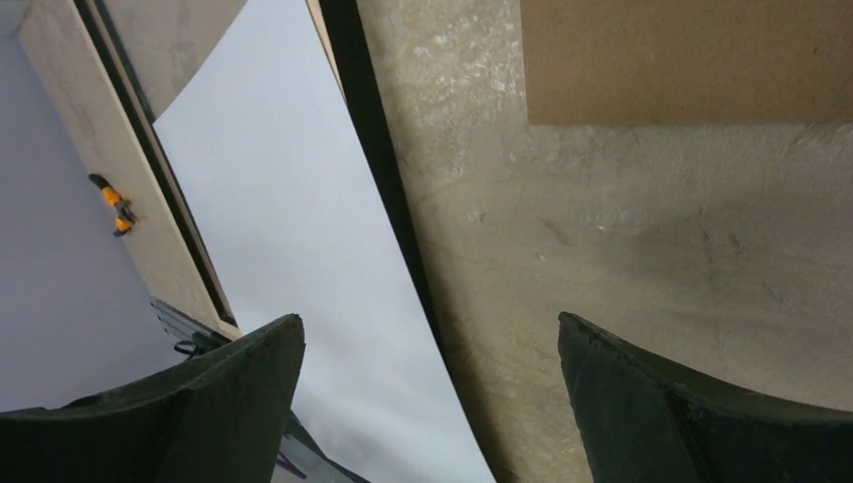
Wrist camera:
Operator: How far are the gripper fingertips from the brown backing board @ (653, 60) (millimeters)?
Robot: 106 millimeters
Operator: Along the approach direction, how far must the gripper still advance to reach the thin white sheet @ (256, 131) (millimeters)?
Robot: 175 millimeters
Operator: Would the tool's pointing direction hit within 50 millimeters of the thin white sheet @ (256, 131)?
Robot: No
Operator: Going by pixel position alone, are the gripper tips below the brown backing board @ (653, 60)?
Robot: Yes
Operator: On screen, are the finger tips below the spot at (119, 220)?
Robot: Yes
